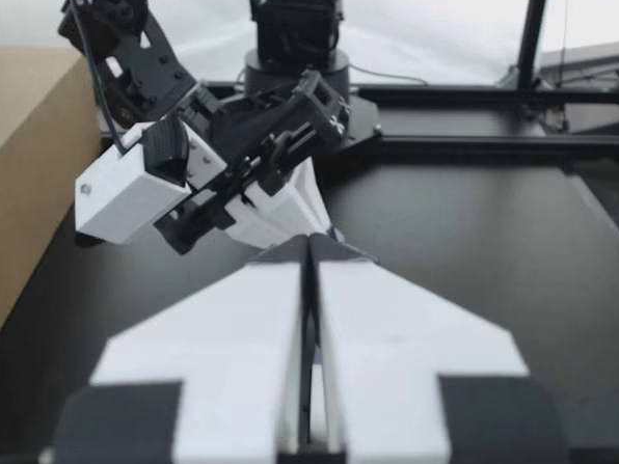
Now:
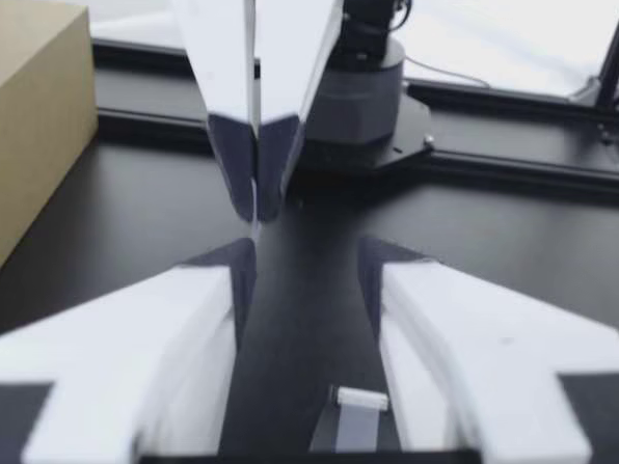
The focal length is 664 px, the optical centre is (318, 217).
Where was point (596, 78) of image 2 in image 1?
[515, 66]
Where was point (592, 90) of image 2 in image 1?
[513, 77]
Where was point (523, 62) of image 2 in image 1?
[455, 61]
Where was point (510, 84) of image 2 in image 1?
[445, 80]
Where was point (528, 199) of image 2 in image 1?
[464, 166]
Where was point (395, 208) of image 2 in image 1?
[355, 183]
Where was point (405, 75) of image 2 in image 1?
[352, 81]
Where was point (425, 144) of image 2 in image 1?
[374, 131]
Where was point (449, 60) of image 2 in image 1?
[391, 66]
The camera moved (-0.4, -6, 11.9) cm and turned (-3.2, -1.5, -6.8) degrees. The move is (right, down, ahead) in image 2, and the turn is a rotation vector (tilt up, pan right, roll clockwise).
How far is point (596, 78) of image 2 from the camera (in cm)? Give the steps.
In image 1: (515, 66)
Lens distortion: small
With the camera's turn undone = (515, 66) rotated by (3.2, 1.5, 6.8) degrees = (556, 51)
Parallax in x = 556 - 596 = -40 px
Pixels from centre = 556 - 318 = 238 px
Depth = (focal length × move right - pixels from centre × move ahead) / parallax = (664 × (-0.4) - 238 × 11.9) / (-40) = (-265.6 - 2832.2) / (-40) = -3097.8 / (-40) = 77.4 cm
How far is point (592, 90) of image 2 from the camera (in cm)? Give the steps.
In image 1: (513, 77)
Lens distortion: small
With the camera's turn undone = (513, 77) rotated by (3.2, 1.5, 6.8) degrees = (552, 62)
Parallax in x = 552 - 592 = -40 px
Pixels from centre = 552 - 318 = 234 px
Depth = (focal length × move right - pixels from centre × move ahead) / parallax = (664 × (-0.4) - 234 × 11.9) / (-40) = (-265.6 - 2784.6) / (-40) = -3050.2 / (-40) = 76.3 cm
